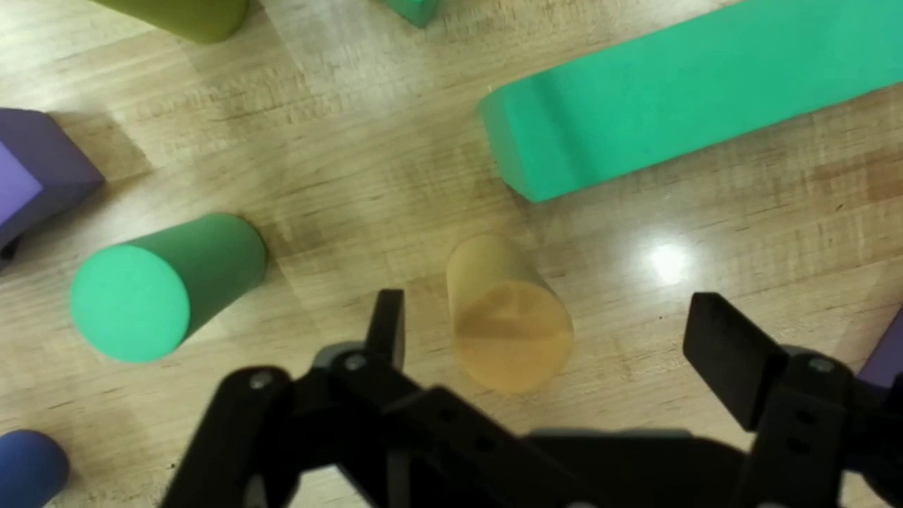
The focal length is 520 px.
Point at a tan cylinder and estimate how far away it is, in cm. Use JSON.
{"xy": [513, 339], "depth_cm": 16.0}
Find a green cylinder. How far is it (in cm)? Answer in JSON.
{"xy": [168, 285], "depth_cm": 16.1}
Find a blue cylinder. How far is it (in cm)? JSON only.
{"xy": [31, 466], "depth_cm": 23.5}
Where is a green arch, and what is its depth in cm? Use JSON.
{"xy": [677, 99], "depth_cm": 15.0}
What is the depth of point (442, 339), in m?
0.244
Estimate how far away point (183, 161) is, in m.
0.226
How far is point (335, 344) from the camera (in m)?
0.222
